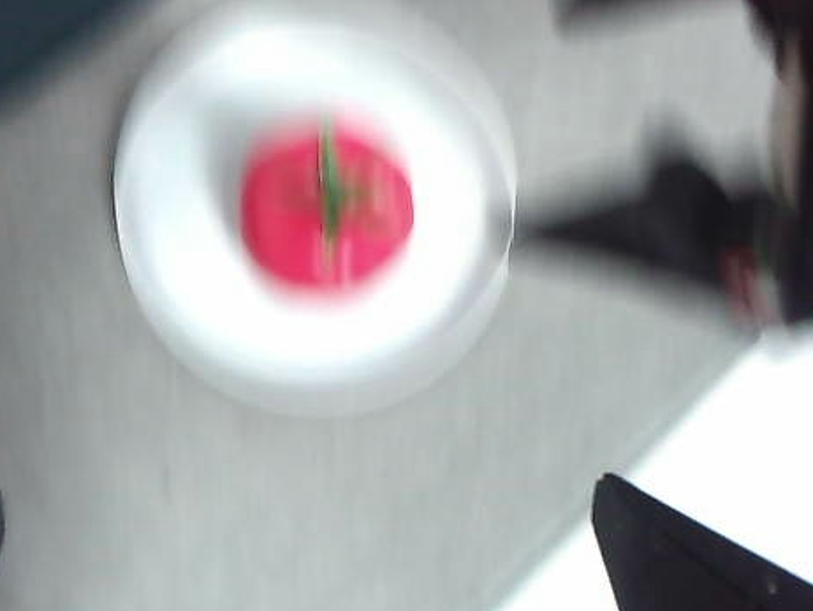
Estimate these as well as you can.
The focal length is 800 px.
Question: Which way, up or down in the image, would the plate seen at (291, 53) have to slide to end up at the tomato seen at (326, 194)?
Answer: down

Question: If the gripper moves 30 inches straight forward, do its fingertips overshoot the position level with the plate seen at (291, 53)? Return a boolean.
Answer: true

